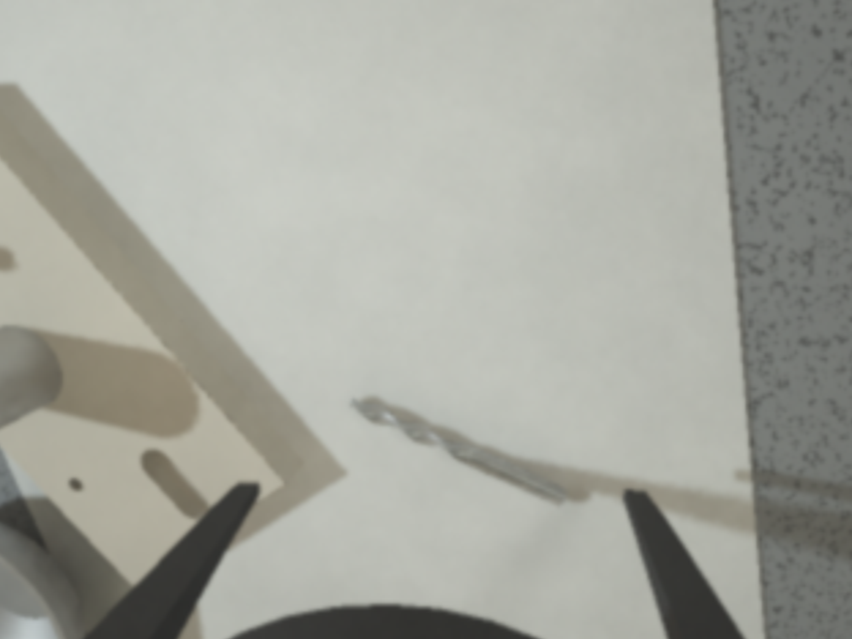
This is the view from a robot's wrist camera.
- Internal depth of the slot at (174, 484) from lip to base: 0.6 centimeters
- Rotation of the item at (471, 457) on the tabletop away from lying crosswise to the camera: 20°
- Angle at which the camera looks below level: 66°
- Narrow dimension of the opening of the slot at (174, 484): 1.3 centimeters
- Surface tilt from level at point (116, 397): 0°
